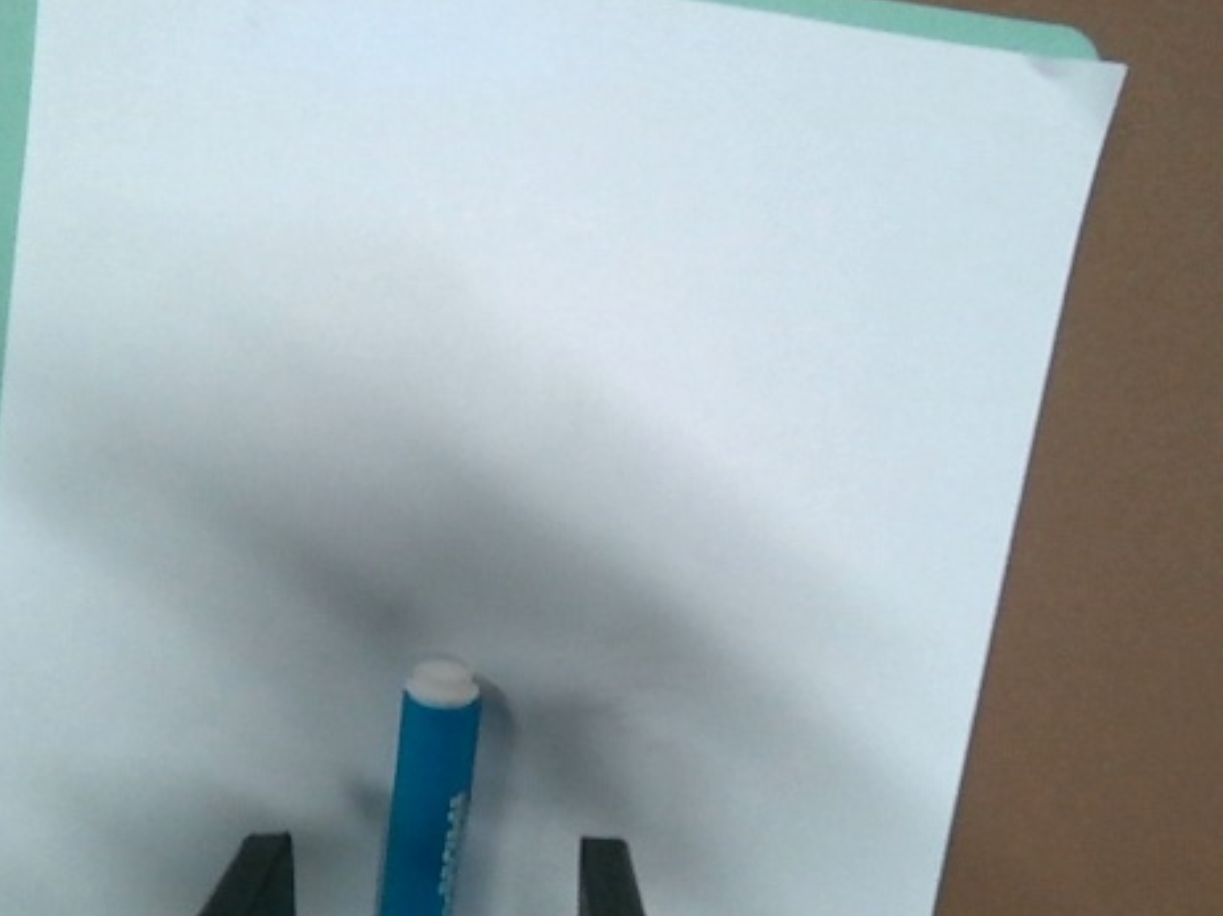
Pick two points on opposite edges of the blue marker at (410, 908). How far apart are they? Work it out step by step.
Physical span ≈ 1.5 cm
Edges: (380, 905), (451, 913)
Apparent span = √((451 - 380)² + (913 - 905)²) = 71 px
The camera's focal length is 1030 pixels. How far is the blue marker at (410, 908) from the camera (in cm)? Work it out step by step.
Depth = focal length × physical span / apparent span = 1030 × 1.5 / 71 = 21.8 cm
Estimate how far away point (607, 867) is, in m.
0.158
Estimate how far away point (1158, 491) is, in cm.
21.3
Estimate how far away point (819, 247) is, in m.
0.205
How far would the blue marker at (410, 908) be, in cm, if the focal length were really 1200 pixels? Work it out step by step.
Depth = focal length × physical span / apparent span = 1200 × 1.5 / 71 = 25.4 cm
